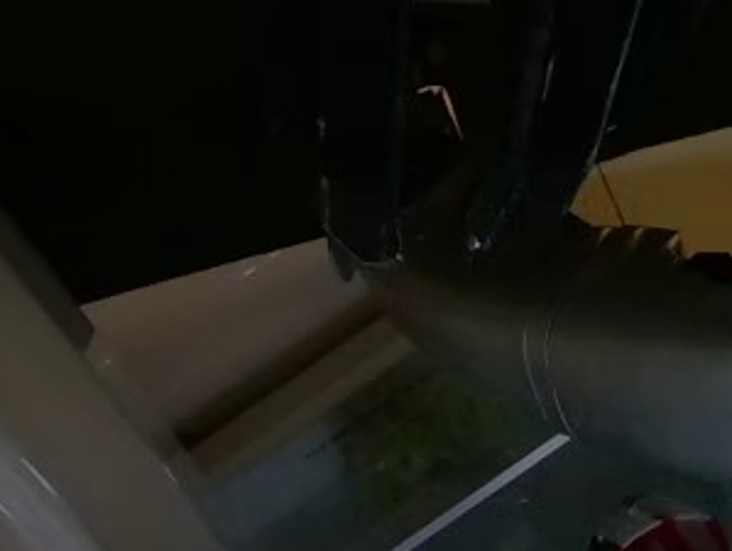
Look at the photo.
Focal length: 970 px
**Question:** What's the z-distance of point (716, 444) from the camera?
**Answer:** approximately 16.1 inches

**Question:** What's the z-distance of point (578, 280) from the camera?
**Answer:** approximately 18.3 inches

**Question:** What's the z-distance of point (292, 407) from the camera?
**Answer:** approximately 35.1 inches

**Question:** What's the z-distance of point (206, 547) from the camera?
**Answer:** approximately 25.9 inches

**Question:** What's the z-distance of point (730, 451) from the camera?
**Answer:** approximately 15.9 inches

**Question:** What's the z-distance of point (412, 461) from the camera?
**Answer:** approximately 31.8 inches

